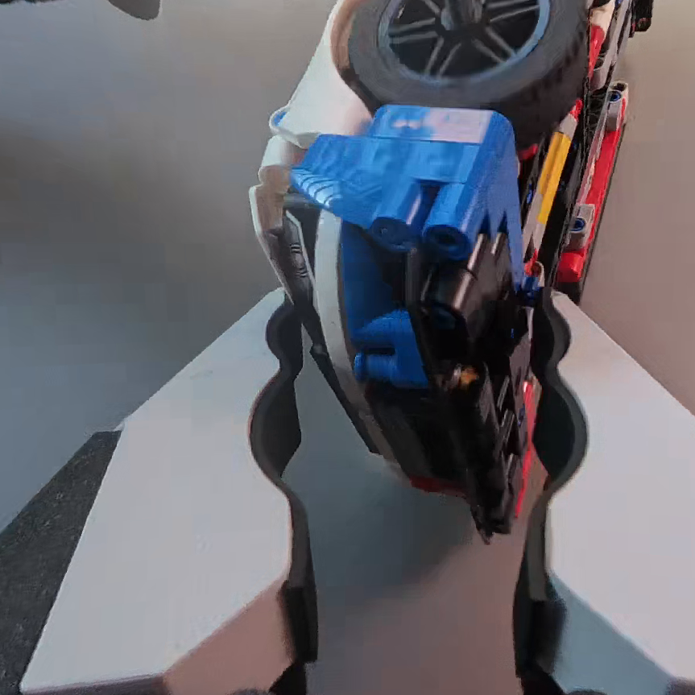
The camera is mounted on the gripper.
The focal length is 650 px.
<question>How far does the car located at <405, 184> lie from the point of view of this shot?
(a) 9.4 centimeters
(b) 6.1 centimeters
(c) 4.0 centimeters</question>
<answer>(a)</answer>
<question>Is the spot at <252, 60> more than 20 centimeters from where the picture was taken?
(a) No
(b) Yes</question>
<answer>(b)</answer>
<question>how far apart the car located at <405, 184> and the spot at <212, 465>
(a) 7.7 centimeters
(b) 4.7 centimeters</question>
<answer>(b)</answer>
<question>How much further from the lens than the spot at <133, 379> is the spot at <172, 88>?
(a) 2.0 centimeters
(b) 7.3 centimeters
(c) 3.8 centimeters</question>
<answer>(b)</answer>
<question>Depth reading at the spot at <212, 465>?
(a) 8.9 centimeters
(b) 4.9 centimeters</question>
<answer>(a)</answer>
